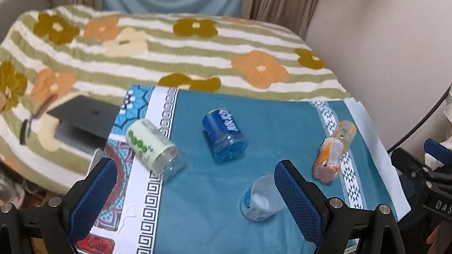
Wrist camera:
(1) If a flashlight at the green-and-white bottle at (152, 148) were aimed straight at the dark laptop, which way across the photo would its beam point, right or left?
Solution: Left.
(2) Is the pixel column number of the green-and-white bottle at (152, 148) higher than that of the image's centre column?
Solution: No.
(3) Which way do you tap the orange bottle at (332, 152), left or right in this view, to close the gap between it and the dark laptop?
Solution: Left.
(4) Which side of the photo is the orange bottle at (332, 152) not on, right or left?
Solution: Left.
